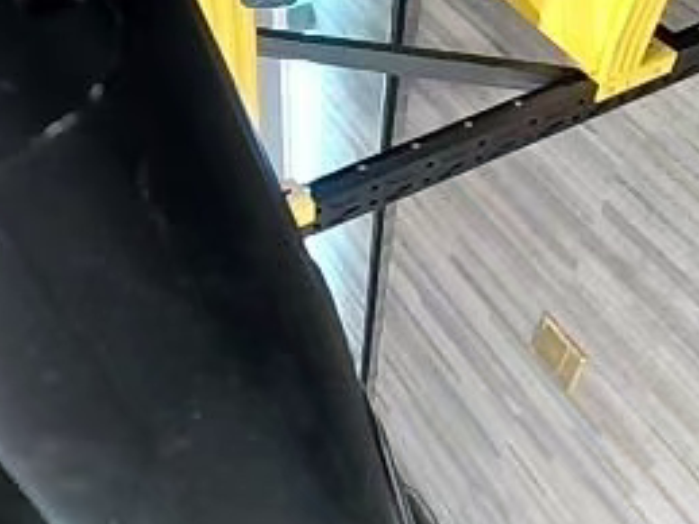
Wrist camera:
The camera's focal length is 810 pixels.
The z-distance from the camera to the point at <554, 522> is 1567 millimetres.
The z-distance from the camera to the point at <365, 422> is 85 millimetres.
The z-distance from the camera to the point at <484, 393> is 1604 millimetres.
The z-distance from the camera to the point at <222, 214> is 63 millimetres.
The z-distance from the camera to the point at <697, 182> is 992 millimetres.
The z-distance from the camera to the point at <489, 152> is 764 millimetres.
